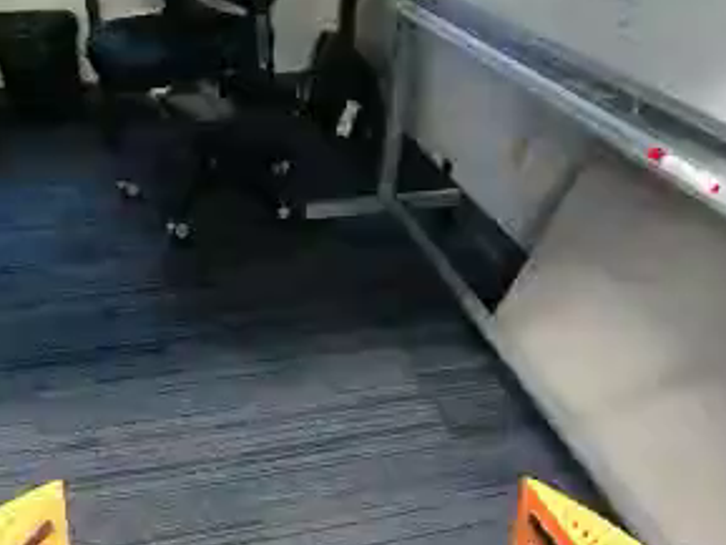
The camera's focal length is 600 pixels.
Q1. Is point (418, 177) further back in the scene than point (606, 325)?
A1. Yes.

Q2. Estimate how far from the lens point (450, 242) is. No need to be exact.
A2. 2.0 m or so.

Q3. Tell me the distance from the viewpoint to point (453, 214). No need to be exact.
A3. Close to 2.1 m.

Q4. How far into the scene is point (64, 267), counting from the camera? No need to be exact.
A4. It's about 1.7 m away.

